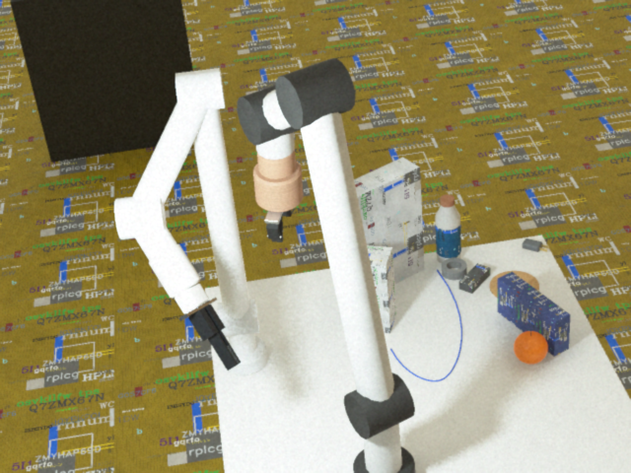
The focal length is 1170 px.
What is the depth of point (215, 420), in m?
3.110
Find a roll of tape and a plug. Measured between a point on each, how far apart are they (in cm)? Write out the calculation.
Roll of tape: pixel (454, 264), depth ≈ 249.7 cm
Plug: pixel (533, 245), depth ≈ 251.6 cm
Gap in the image plane ≈ 17.9 cm
Depth gap = 251.6 - 249.7 = 1.9 cm
Straight-line distance = √(gap in the image plane² + depth gap²) = √(17.9² + 1.9²) = 18.0 cm
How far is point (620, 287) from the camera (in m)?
3.415
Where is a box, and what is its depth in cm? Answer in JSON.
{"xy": [474, 278], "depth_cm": 243.2}
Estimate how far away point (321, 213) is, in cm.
176.9
